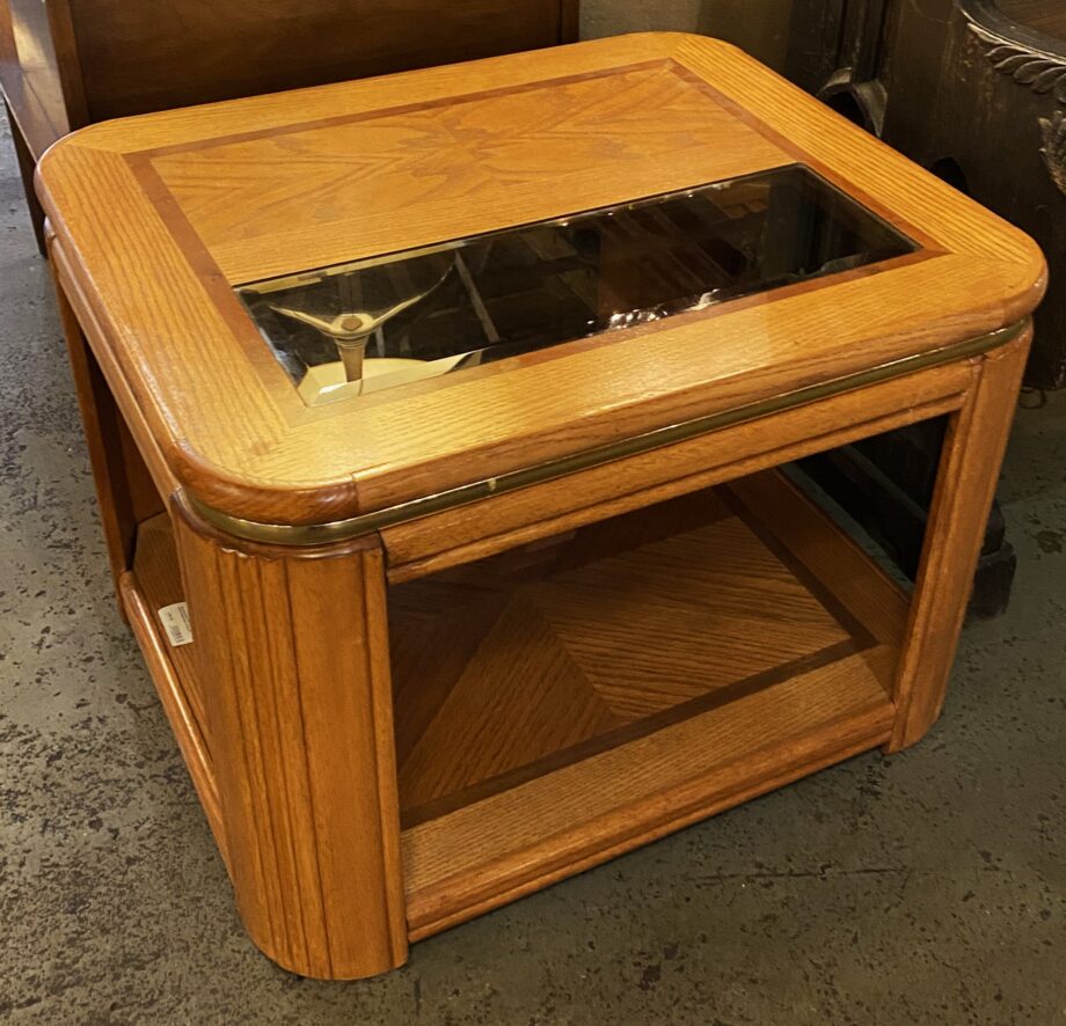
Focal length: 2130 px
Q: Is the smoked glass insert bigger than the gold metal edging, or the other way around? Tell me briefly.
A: It'd be the gold metal edging.
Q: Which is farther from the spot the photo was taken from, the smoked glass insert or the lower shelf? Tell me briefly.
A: The lower shelf is farther.
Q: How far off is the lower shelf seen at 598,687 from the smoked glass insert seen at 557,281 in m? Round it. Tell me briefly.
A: Best guess: 0.4 m.
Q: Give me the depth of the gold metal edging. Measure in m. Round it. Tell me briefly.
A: Close to 1.4 m.
